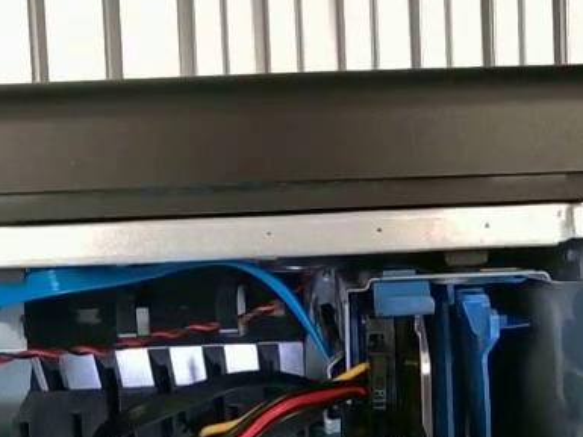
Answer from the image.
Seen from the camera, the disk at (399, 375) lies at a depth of 17 centimetres.
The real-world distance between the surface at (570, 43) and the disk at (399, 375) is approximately 24 centimetres.
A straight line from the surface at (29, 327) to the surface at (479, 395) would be 17 centimetres long.
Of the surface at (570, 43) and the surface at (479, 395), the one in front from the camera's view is the surface at (479, 395).
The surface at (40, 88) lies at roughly 16 centimetres from the camera.
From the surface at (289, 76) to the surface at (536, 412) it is 14 centimetres.
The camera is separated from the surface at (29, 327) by 23 centimetres.
